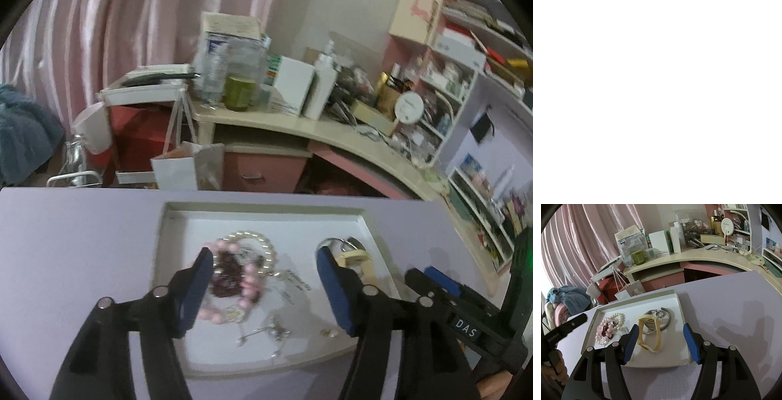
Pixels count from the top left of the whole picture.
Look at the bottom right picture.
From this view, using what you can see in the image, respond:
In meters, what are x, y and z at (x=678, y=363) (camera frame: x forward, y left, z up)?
(0.141, -0.030, -0.112)

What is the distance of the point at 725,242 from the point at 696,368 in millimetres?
881

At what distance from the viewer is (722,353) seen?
6.2 cm

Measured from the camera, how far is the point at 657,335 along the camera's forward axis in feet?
0.572

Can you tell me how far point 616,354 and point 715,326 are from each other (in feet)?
0.622

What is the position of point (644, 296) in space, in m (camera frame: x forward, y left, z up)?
(0.268, 0.049, 0.017)

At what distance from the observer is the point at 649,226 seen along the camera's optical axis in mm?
652

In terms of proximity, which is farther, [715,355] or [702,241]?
[702,241]

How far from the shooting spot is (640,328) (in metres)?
0.191

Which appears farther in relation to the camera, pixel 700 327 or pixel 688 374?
pixel 700 327

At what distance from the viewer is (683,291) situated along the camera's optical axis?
274 millimetres

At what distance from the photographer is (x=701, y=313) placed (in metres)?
0.205

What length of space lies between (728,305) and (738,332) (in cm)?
8.0

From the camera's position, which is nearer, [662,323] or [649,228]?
[662,323]

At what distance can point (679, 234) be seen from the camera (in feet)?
2.010

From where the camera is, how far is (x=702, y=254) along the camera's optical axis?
49.3cm

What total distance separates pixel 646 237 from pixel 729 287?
23.75 inches
